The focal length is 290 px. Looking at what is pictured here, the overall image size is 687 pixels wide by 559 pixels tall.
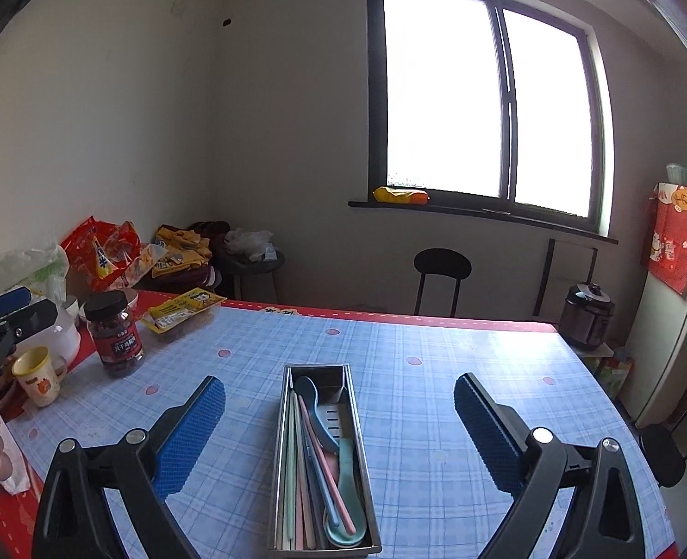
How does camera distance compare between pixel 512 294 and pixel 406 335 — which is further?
pixel 512 294

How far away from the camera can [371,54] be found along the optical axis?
3.538 feet

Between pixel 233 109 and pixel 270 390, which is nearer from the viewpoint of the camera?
pixel 270 390

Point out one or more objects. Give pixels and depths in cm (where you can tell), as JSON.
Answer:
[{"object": "black chair", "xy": [442, 262], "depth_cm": 112.5}, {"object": "blue slotted spatula", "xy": [306, 388], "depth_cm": 38.6}, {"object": "yellow cup", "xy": [38, 376]}, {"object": "rice cooker", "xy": [587, 315]}, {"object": "dark-lidded jar", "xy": [113, 334], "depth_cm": 36.9}, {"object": "teal spoon", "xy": [355, 513], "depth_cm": 19.9}]

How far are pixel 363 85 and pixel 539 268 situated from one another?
4.099ft

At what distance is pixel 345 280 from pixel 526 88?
148.5 centimetres

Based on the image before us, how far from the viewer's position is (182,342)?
20.45 inches

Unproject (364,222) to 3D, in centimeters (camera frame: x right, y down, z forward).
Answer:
(9.8, -26.3, 130.5)

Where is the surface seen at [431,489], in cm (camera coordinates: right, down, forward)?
(10.1, 23.3, 24.5)

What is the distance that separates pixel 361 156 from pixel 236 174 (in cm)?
63.1

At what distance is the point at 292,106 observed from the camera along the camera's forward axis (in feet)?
3.873

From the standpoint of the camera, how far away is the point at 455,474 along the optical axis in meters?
0.261

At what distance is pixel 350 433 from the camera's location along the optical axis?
12.78 inches

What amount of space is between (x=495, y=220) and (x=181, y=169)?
149.9 cm

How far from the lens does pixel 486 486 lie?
0.769ft

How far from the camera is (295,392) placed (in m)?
0.376

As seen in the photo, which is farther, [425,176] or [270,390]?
[425,176]

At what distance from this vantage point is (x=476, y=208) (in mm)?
1261
